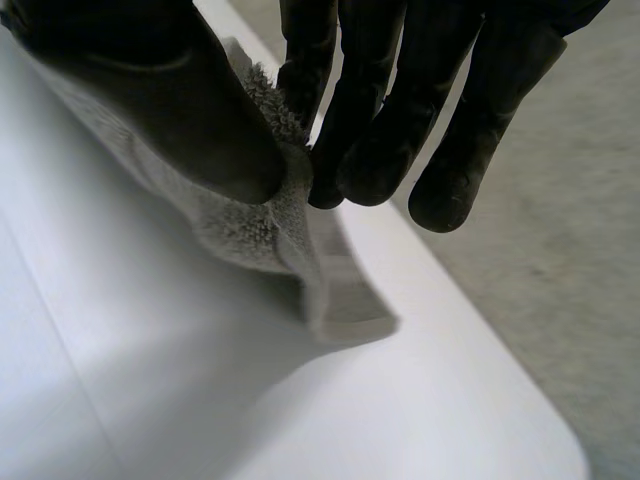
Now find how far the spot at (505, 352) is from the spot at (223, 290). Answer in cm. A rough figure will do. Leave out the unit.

47

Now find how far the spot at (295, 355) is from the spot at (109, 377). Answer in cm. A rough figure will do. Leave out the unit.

14

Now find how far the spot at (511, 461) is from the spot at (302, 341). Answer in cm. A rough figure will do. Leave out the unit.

28

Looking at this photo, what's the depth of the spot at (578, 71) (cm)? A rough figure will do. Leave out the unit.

51

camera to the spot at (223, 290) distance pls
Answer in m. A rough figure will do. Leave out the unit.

0.31

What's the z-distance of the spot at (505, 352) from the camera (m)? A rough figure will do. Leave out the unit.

0.59

